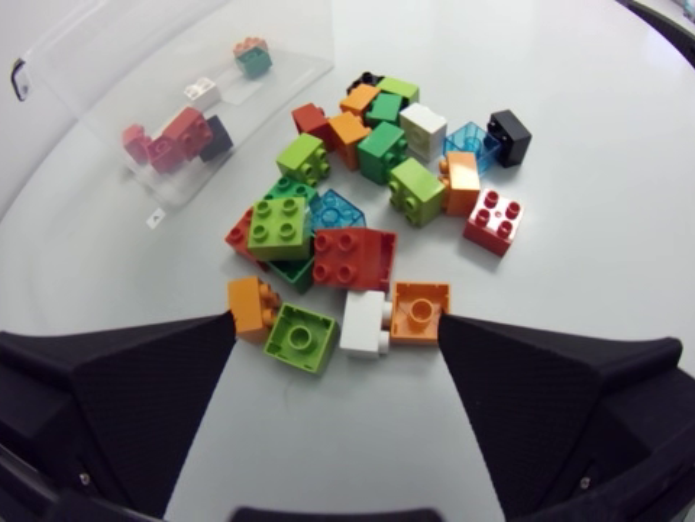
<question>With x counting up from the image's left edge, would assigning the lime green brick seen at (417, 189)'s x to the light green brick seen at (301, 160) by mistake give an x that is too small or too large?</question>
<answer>too large</answer>
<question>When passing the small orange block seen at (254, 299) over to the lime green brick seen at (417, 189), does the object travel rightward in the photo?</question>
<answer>yes</answer>
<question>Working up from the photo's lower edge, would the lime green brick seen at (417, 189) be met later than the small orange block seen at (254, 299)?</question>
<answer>yes</answer>
